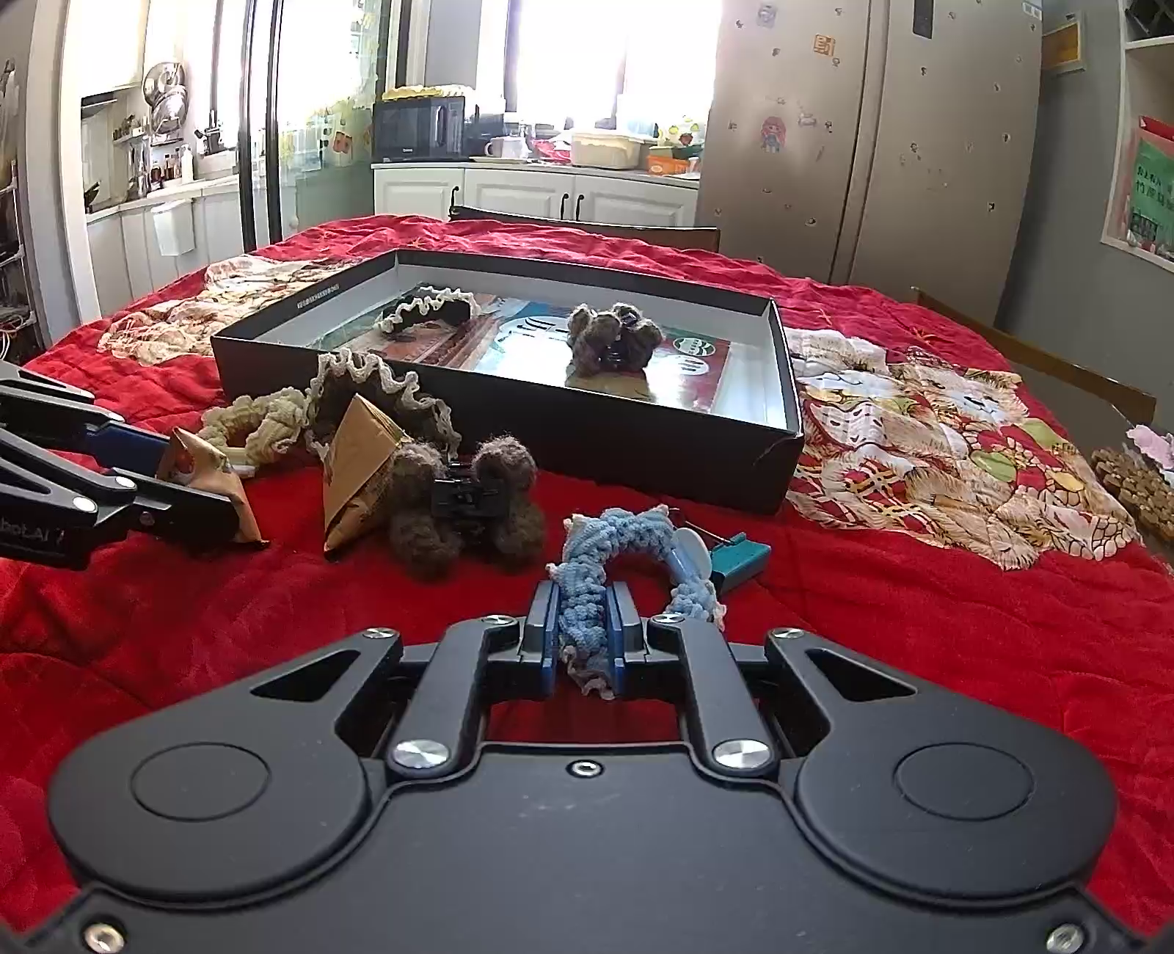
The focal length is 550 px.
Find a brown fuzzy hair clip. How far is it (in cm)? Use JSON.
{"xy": [446, 508], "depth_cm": 18.2}
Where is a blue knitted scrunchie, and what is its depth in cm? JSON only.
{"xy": [609, 534], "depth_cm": 15.5}
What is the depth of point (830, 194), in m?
1.194
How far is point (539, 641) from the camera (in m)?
0.098
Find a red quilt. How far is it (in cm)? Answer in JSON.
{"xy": [144, 624], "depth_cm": 14.0}
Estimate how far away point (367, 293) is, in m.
0.399
